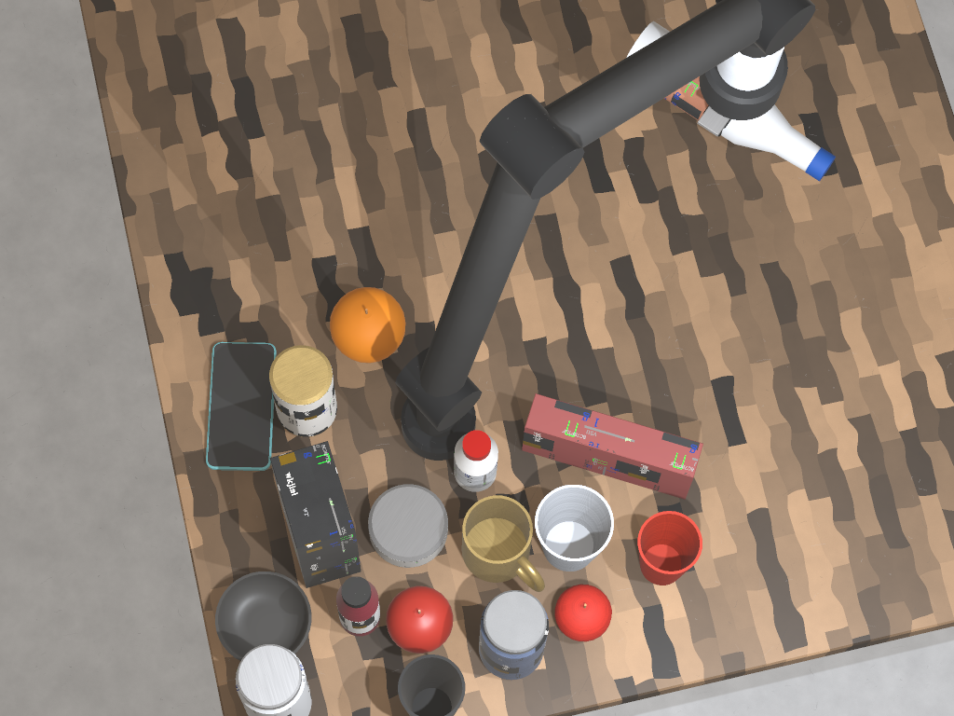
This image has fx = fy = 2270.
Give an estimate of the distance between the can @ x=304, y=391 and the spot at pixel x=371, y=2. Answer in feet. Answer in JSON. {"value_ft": 1.8}
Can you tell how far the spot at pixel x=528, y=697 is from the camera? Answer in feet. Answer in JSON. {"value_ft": 7.8}
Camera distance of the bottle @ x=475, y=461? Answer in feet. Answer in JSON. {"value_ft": 7.8}
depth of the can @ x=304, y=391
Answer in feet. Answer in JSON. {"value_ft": 7.7}
